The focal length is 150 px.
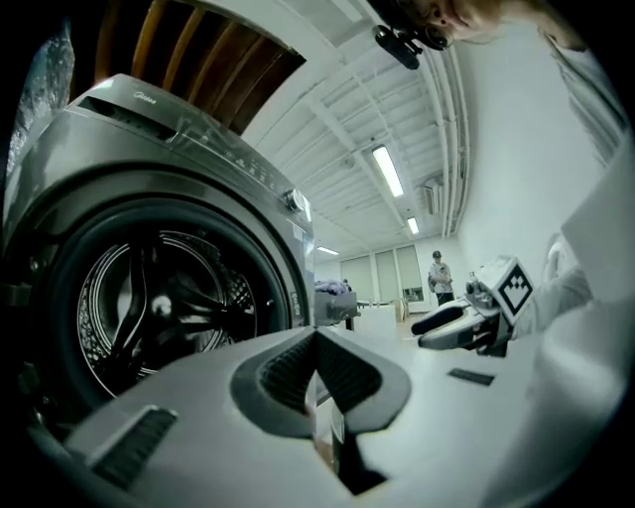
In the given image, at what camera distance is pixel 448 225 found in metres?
3.393

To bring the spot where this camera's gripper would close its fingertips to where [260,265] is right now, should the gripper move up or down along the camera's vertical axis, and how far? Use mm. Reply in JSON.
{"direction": "up", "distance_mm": 31}

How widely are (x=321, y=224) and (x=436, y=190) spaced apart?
2.930 m

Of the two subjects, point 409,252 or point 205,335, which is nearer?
point 205,335

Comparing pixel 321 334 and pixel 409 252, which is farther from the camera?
pixel 409 252

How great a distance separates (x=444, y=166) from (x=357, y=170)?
4.635 ft

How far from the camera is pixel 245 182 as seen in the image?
24.7cm

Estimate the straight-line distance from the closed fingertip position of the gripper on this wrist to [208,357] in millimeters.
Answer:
82

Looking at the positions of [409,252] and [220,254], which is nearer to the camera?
[220,254]

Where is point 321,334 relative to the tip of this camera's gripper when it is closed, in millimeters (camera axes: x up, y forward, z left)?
(-3, -15, 4)

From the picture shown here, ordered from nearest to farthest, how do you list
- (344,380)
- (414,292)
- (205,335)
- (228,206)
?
(344,380) → (228,206) → (205,335) → (414,292)

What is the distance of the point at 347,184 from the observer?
8.907ft

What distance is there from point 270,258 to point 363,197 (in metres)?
3.274

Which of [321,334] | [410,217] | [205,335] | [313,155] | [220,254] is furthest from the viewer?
[410,217]

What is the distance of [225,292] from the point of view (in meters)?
0.574

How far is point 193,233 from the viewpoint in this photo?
0.698 feet

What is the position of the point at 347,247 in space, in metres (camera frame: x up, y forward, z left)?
(0.210, 5.432, -1.176)

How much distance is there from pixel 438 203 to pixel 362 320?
3091mm

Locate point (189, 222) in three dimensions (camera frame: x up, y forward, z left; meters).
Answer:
(0.043, 0.172, 0.179)

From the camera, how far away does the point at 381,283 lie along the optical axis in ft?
17.035

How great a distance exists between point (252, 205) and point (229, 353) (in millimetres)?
246

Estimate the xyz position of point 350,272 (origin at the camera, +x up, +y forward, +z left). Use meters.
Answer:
(-0.734, 5.595, -1.332)

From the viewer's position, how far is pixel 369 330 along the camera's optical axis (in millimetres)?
2699

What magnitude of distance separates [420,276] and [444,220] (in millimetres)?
2151

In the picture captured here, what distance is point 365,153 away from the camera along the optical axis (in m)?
1.905

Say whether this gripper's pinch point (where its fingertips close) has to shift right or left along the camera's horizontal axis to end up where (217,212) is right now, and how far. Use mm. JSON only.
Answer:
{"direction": "left", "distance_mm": 164}

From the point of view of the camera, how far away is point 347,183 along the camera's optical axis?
105.78 inches
